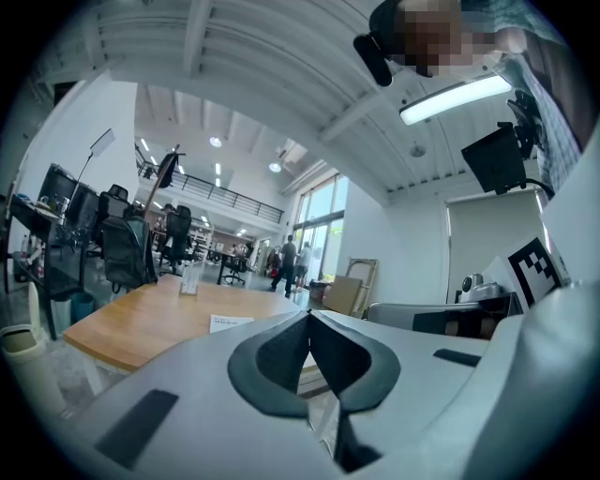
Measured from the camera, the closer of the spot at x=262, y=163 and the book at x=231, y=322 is the book at x=231, y=322.
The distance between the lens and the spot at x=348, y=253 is 3.31m.
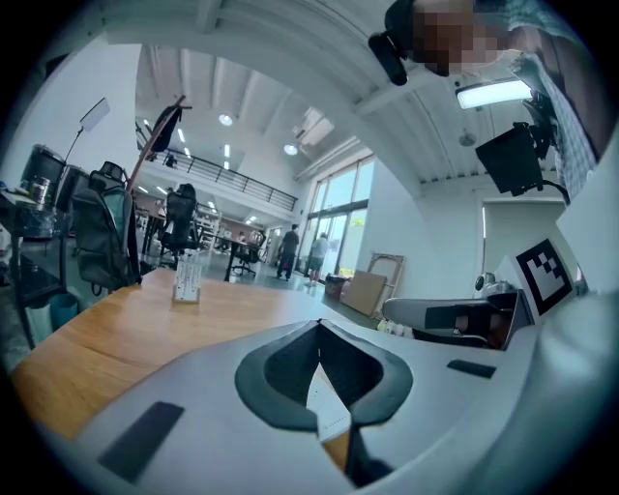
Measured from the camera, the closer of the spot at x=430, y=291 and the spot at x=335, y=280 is the spot at x=430, y=291.
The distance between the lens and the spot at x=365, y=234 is 3.30m.
